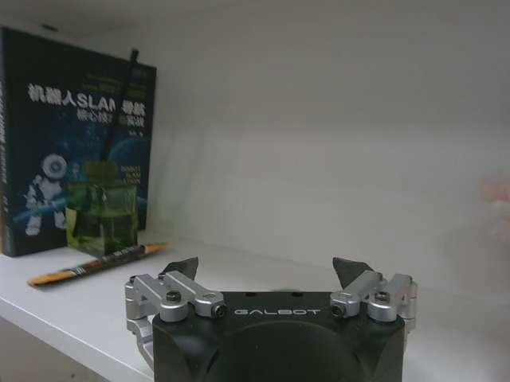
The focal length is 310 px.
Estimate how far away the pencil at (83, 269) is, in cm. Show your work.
True span ≈ 14.7 cm
Endpoints: (31, 286), (165, 243)
Span in pixels = √((165 − 31)² + (286 − 243)²) = 141 px
Distance from the camera = focal length × true span ÷ span in pixels = 310 × 14.7 ÷ 141 = 32.3 cm
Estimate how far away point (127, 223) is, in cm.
38.1
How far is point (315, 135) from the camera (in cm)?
35.9
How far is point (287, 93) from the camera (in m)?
0.369
